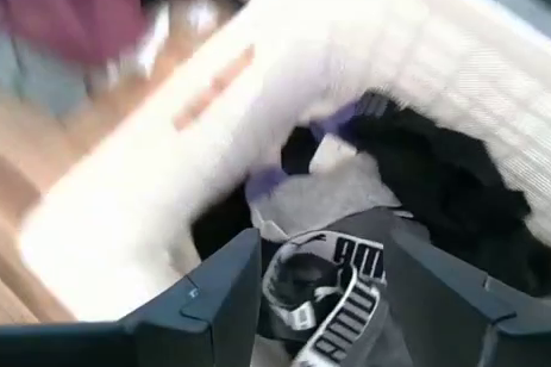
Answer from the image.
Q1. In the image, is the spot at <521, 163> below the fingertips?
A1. no

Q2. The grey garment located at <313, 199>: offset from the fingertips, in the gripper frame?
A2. 0.6 cm right, then 8.9 cm down, then 23.1 cm forward

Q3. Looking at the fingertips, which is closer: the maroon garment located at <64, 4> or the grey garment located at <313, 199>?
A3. grey garment

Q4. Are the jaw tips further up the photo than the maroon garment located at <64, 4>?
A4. no

